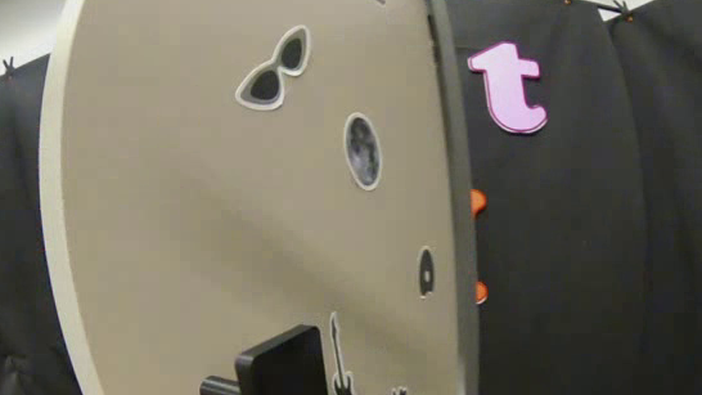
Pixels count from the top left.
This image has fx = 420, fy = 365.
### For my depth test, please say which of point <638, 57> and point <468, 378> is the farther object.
point <638, 57>

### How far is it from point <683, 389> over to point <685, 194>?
55.5 centimetres

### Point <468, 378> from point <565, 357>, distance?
65.2 centimetres

